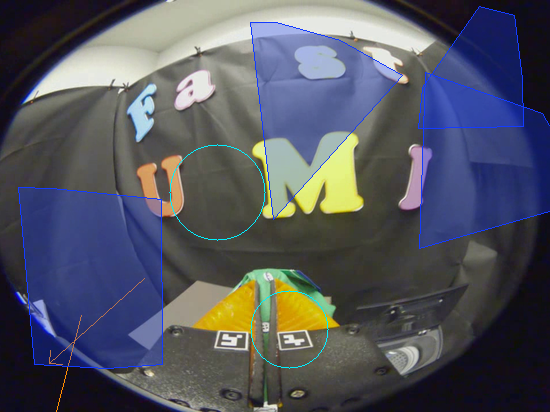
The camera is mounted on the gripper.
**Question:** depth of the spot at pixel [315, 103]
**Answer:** About 528mm

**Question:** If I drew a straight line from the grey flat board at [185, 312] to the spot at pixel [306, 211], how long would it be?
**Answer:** About 511mm

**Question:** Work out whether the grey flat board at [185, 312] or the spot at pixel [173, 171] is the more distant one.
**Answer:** The spot at pixel [173, 171]

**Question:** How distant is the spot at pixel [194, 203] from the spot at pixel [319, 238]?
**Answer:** About 508mm

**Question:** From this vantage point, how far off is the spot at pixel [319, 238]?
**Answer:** About 659mm

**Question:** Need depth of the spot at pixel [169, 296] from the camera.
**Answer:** About 876mm

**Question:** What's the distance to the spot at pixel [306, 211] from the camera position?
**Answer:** About 628mm

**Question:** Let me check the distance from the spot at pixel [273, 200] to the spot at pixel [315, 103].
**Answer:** About 420mm

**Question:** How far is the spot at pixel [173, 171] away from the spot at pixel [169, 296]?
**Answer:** About 874mm

